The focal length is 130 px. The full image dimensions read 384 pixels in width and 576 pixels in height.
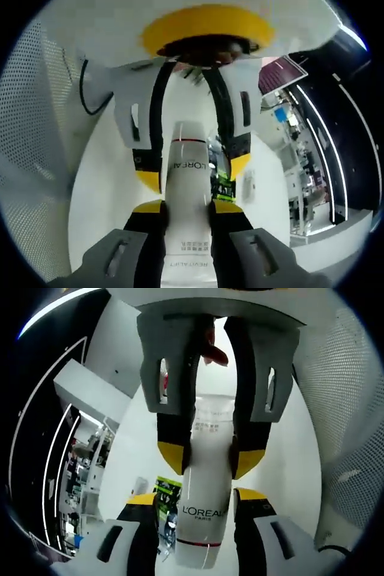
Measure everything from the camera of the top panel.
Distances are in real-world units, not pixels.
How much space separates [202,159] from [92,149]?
155mm

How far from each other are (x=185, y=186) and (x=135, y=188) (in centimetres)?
9.9

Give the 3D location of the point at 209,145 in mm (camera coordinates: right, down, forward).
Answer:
(45, 4, 321)

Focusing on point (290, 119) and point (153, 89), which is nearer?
point (153, 89)

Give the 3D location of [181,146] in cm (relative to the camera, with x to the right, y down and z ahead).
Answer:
(-1.1, 0.3, 13.8)

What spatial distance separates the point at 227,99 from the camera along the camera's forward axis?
81mm

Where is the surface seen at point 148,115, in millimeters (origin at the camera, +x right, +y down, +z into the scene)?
(-27, -17, 75)

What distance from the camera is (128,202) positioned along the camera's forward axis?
0.494 ft

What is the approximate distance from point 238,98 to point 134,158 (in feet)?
0.29

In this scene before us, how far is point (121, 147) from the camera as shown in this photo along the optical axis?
0.18 m

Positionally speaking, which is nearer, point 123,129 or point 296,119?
point 123,129

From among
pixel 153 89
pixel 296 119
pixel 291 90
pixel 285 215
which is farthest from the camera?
pixel 296 119

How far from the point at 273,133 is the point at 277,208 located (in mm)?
2064

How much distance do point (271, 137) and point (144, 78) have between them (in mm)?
2620

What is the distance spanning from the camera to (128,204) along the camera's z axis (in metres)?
0.15

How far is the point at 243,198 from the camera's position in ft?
1.07

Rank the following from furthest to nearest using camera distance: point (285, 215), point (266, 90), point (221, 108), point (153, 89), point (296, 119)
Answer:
1. point (296, 119)
2. point (285, 215)
3. point (266, 90)
4. point (221, 108)
5. point (153, 89)

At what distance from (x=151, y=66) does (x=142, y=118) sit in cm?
3.3

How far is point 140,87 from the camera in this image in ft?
0.21

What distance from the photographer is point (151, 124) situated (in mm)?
81

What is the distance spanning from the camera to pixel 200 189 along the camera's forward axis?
0.11 meters

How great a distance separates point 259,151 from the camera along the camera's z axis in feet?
1.92

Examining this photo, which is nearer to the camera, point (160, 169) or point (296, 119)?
point (160, 169)
